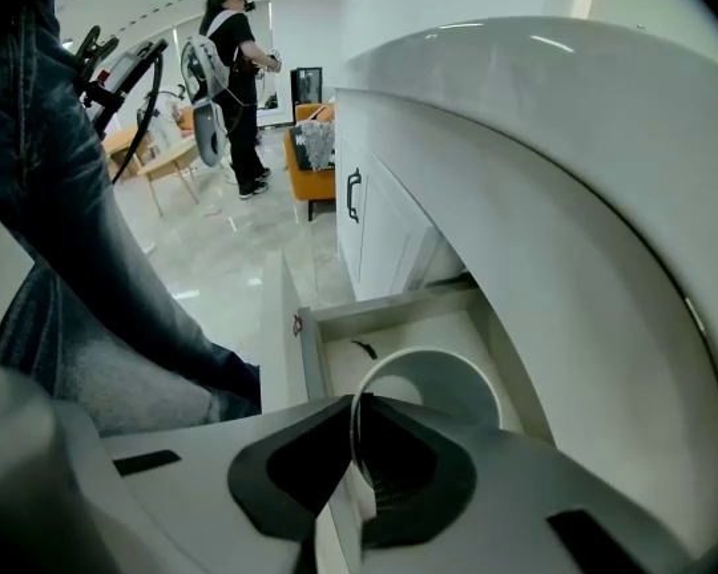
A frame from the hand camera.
Give me the depth of the point at [378, 154]. In cm, please.

29.9

Depth reading at the point at [218, 275]? In cm, please.

104.6

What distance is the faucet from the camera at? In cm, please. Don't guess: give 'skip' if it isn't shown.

skip

need distance the open white drawer near [380, 330] to the point at [209, 291]
In cm, please. Don't guess: give 'skip' if it isn't shown.

114.6

Point to a white cup, then give the depth in cm. Don't guess: give 'skip' if it isn't shown.

[447, 380], 11.7 cm

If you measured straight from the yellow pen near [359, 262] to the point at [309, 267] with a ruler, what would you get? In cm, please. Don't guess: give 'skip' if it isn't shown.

skip

